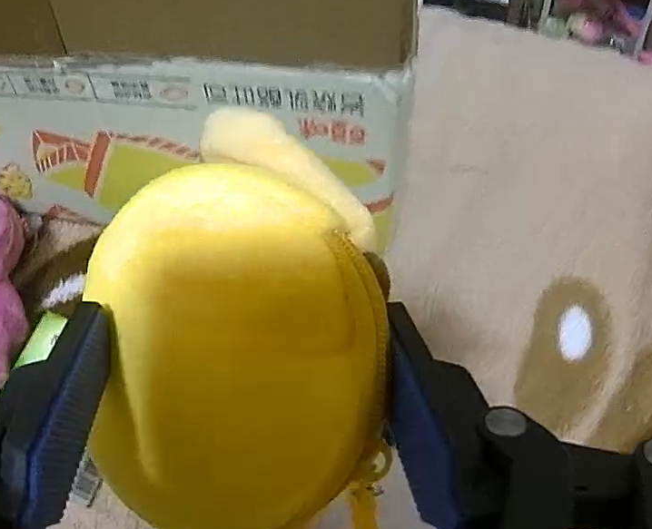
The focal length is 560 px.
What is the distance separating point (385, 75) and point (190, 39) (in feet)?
0.68

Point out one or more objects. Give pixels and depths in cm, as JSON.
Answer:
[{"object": "yellow plush", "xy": [234, 358], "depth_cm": 10.4}]

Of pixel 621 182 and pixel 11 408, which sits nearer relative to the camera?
pixel 11 408

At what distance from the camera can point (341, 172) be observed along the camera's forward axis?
8.38 inches

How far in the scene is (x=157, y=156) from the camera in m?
0.22

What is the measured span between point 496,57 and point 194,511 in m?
0.35

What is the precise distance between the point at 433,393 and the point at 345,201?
4.9 centimetres

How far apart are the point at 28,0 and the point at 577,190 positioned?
1.177ft

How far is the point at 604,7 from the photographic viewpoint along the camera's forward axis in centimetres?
94.4

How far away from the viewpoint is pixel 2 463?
0.223 feet

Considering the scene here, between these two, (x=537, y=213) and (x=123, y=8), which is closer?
(x=537, y=213)

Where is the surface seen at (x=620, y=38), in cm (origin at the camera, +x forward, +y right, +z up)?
(87.6, 56.4, 38.5)

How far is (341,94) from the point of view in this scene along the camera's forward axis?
0.18m

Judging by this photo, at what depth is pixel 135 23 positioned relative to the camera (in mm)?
324

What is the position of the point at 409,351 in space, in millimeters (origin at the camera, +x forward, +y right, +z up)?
(103, 16, -16)

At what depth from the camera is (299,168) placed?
125mm

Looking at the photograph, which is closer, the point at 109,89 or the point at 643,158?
the point at 109,89

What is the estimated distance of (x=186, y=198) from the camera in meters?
0.11
